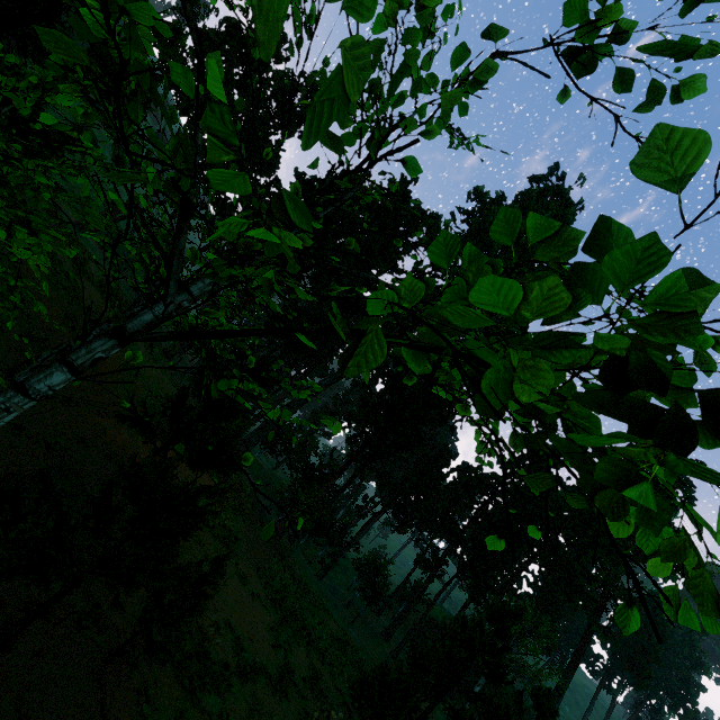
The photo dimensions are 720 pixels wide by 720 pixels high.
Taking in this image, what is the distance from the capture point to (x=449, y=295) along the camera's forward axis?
10.8 ft

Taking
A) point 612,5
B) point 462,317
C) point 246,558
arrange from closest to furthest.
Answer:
point 462,317 → point 612,5 → point 246,558

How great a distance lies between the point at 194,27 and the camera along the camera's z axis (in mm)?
4102

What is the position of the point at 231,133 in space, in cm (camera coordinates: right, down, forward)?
(-63, -111, 176)

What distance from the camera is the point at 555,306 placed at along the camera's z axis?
5.19 feet

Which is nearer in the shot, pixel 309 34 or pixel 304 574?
pixel 309 34

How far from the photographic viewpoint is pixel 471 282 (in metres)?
3.12

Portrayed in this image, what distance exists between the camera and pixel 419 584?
2206 inches

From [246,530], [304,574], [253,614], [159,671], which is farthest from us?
[304,574]

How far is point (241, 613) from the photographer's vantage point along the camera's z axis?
18203 millimetres

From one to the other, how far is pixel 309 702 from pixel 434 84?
82.2ft

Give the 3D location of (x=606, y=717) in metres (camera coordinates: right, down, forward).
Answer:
(45.53, 65.86, 66.38)

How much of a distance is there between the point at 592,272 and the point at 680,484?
76614 mm

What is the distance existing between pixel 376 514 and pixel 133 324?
48.4 meters

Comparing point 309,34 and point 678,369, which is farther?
point 309,34

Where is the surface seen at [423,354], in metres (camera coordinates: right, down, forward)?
(0.66, -0.05, 3.74)

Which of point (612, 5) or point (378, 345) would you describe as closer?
point (378, 345)

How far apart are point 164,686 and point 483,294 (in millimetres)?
14936

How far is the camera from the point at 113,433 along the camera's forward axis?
19969 millimetres

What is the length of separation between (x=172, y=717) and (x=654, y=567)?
13.7 meters

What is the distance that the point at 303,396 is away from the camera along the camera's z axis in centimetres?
898

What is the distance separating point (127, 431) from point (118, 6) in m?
24.6

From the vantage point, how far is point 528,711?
56.3m
